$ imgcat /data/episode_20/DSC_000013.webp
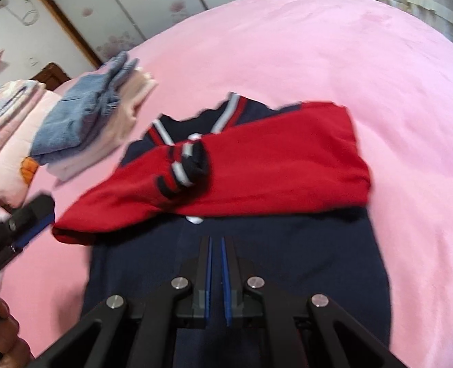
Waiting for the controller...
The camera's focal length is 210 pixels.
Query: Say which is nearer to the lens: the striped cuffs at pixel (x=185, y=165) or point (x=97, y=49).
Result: striped cuffs at pixel (x=185, y=165)
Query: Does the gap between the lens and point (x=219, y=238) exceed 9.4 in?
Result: Nope.
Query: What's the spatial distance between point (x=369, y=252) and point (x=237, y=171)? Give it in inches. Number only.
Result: 5.3
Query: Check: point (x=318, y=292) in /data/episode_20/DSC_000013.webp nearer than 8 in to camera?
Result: Yep.
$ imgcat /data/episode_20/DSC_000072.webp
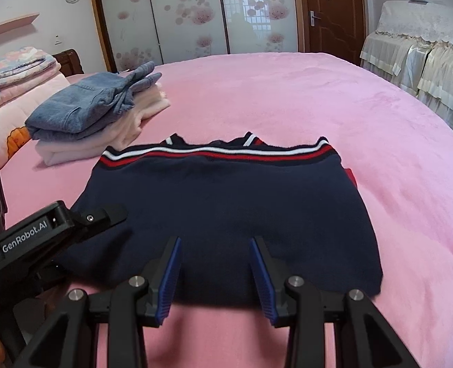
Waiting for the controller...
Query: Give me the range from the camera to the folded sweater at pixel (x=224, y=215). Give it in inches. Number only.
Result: 6.8
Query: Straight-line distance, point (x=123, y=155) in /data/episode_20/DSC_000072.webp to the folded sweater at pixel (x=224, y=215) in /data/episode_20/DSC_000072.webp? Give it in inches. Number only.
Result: 7.0
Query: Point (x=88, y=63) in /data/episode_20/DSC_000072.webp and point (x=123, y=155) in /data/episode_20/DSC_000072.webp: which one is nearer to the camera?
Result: point (x=123, y=155) in /data/episode_20/DSC_000072.webp
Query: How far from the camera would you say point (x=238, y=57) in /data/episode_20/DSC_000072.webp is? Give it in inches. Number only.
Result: 43.4
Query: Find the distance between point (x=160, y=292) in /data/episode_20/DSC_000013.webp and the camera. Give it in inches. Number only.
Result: 2.8
